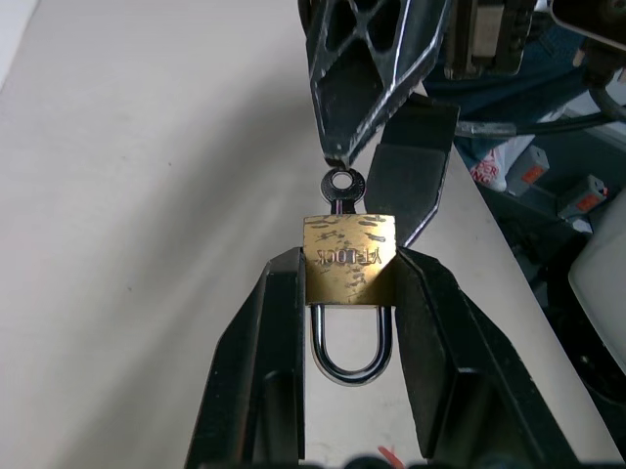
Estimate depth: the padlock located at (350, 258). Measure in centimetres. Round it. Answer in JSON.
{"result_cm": 9}
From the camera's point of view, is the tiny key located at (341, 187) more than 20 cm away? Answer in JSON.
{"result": false}
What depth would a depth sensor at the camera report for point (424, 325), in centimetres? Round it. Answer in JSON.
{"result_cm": 7}
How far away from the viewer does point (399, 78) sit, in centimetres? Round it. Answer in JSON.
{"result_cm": 8}
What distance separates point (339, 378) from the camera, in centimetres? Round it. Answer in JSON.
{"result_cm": 10}
